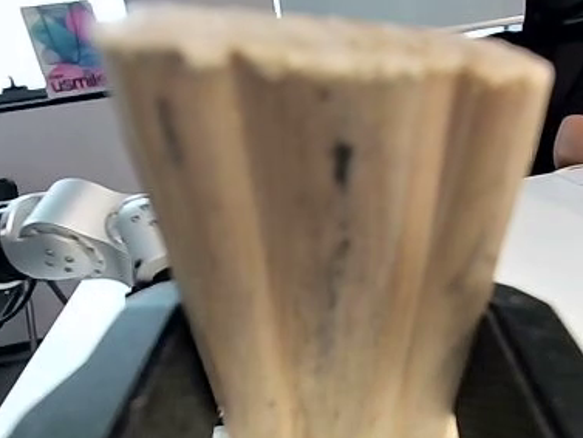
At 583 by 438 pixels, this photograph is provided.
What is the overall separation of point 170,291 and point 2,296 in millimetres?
400

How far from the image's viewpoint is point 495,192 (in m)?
0.060

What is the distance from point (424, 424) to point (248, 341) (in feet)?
0.115

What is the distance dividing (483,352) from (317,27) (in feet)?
0.166

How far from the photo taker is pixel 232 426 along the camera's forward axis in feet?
0.247

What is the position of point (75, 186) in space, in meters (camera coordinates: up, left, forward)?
(0.022, 0.151, 0.345)

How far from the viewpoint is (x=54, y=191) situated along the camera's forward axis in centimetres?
34.4

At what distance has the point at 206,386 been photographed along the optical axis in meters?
0.073

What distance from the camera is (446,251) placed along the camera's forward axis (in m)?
0.062

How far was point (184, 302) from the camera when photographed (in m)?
0.067

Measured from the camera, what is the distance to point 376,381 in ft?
0.225

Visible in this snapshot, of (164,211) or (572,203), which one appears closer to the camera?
(164,211)

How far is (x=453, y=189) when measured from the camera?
2.35 inches

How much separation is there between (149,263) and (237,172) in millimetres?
264

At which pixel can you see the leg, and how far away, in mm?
(330, 263), 61 mm

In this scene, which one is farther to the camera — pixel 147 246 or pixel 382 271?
pixel 147 246

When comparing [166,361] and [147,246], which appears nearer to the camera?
[166,361]

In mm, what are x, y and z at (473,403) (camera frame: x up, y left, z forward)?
(-28, -28, 68)
